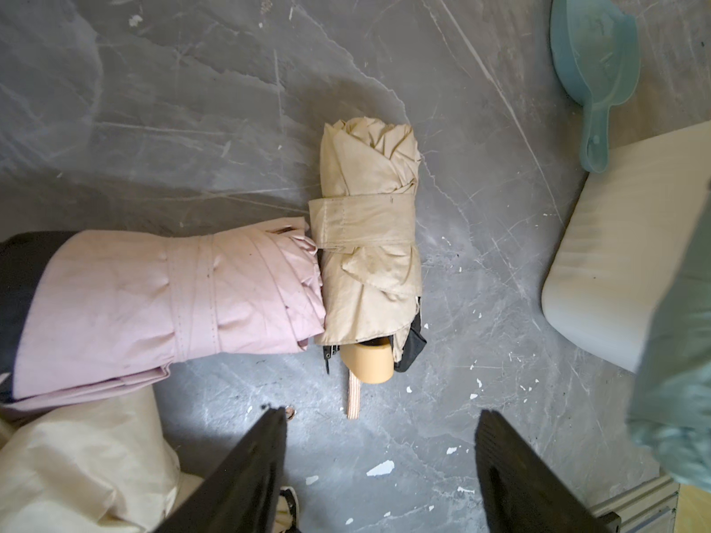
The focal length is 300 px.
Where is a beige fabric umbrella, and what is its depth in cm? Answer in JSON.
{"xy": [364, 215], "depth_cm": 18.3}
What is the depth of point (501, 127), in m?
0.288
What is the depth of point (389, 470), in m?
0.267
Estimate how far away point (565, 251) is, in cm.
32.3
